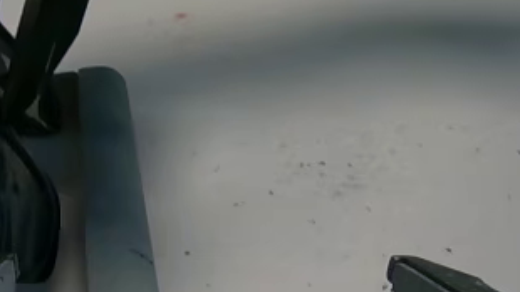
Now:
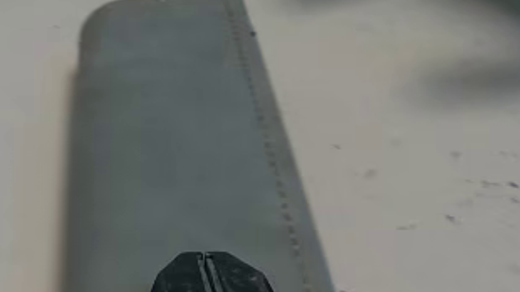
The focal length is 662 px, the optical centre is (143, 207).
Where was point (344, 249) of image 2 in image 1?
[191, 223]
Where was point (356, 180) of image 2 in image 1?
[205, 174]
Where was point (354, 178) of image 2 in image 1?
[204, 173]
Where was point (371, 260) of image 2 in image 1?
[209, 228]
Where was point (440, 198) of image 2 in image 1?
[266, 179]
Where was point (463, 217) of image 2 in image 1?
[281, 190]
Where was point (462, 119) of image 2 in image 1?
[292, 121]
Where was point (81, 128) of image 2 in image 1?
out of view
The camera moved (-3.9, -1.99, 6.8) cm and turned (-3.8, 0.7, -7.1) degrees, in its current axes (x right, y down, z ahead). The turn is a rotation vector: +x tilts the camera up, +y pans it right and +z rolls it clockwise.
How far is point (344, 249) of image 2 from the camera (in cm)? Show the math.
Match in image 1: (191, 223)
Lens distortion: small
Without the rotation = (191, 223) rotated by (3.8, -0.7, 7.1) degrees = (183, 185)
Shift in x = 183 - 344 = -161 px
Pixels from centre = 183 - 143 = 40 px
Depth = (focal length * move right - pixels from centre * move ahead) / shift = (662 * (-3.9) - 40 * 6.8) / (-161) = (-2581.8 - 272) / (-161) = -2853.8 / (-161) = 17.7 cm
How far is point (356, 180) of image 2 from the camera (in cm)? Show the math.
Match in image 1: (205, 174)
Lens distortion: small
Without the rotation = (205, 174) rotated by (3.8, -0.7, 7.1) degrees = (204, 137)
Shift in x = 204 - 356 = -152 px
Pixels from centre = 204 - 143 = 61 px
Depth = (focal length * move right - pixels from centre * move ahead) / shift = (662 * (-3.9) - 61 * 6.8) / (-152) = (-2581.8 - 414.8) / (-152) = -2996.6 / (-152) = 19.7 cm
